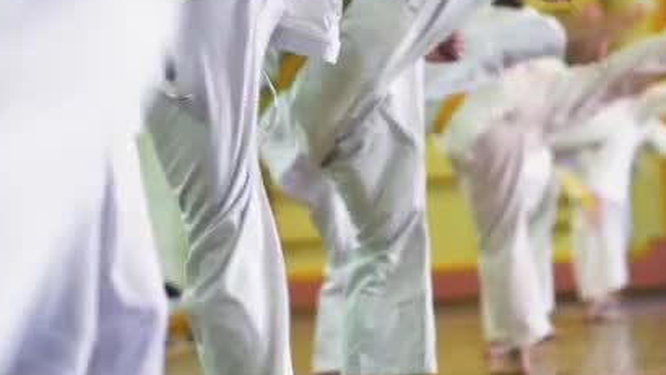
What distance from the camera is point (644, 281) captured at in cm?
1402

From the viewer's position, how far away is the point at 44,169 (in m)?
1.50

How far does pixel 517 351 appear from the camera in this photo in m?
7.20

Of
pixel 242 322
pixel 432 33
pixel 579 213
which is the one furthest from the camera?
pixel 579 213

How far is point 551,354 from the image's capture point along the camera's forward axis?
26.7 feet

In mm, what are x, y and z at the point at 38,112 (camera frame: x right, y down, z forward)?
(-154, -39, 1498)

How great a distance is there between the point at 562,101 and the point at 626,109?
3.33m

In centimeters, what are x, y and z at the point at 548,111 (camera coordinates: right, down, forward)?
(63, -22, 839)

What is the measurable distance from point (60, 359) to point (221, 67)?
4.73 feet

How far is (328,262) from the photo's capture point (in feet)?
20.6

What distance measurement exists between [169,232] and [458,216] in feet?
17.1

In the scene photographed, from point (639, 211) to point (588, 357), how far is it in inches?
259

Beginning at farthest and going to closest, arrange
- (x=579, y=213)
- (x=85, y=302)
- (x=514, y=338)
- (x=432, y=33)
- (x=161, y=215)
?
(x=579, y=213), (x=161, y=215), (x=514, y=338), (x=432, y=33), (x=85, y=302)

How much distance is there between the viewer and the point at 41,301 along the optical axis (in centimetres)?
226

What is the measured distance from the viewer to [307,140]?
17.6 feet

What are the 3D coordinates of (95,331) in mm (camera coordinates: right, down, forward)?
(-198, 120, 2394)

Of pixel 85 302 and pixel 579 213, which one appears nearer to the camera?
pixel 85 302

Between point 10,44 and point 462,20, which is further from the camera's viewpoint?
point 462,20

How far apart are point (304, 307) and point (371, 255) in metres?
8.69

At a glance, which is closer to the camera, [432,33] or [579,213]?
[432,33]

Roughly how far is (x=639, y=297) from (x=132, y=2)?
12.0 meters

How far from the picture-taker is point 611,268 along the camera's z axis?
11519mm

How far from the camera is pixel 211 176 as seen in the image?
3731 mm
